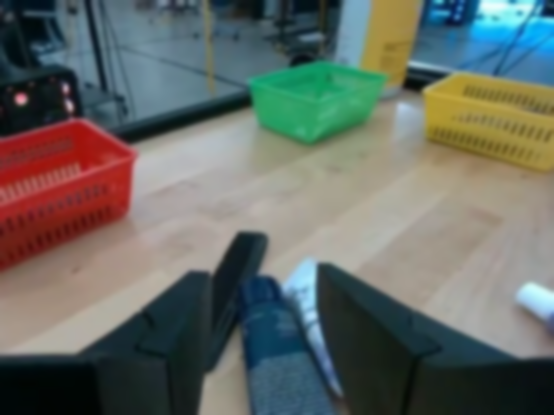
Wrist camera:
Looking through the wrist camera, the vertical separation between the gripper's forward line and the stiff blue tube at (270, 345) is 0.073 metres down.
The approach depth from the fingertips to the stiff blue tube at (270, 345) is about 0.059 metres.
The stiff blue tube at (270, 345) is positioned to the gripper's right.
